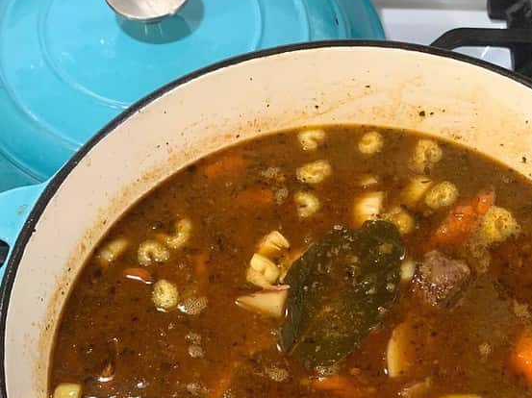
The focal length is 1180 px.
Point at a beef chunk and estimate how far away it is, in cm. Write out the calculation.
Position in the image: (441, 279)
Edge pixels: (425, 301), (453, 260)
Size in the image = √((453 - 425)² + (301 - 260)²) = 50 px
Real size ≈ 2.0 cm
Distance = focal length · real size / size in the image = 1180 · 2.0 / 50 = 47.2 cm
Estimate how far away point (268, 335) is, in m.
0.46
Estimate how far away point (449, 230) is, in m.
0.48
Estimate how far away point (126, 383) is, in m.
0.44
